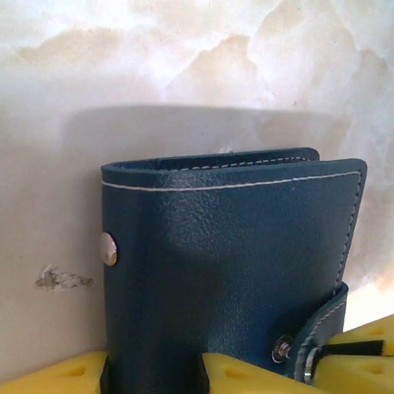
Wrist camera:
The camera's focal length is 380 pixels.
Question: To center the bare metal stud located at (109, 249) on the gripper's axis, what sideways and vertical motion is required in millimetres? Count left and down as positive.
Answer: [+9, -37]

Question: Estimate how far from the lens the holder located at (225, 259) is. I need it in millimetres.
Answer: 82

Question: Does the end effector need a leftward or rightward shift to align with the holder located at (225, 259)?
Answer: right

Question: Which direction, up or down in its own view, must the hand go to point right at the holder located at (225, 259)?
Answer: up

